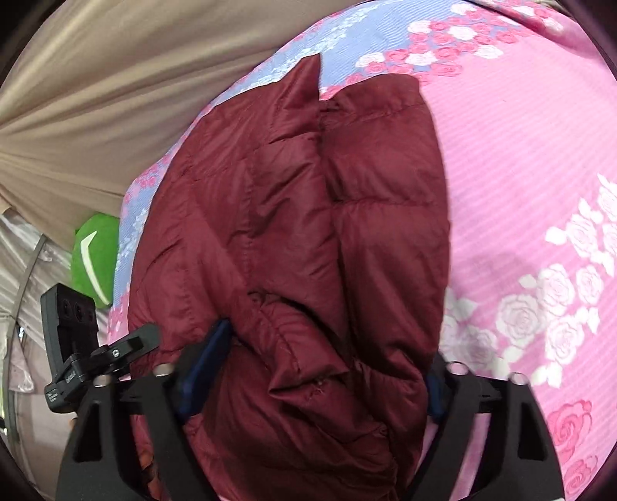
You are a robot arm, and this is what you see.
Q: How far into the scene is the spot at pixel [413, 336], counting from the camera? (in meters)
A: 0.081 meters
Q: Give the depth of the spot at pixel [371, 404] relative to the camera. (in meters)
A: 0.086 meters
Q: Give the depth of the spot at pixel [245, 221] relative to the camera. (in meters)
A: 0.120 meters
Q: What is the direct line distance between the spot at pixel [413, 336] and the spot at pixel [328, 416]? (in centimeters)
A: 4.6 centimeters
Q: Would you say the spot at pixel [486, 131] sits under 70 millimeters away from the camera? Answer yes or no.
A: no
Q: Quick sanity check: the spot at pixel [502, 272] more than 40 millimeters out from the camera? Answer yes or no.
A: yes
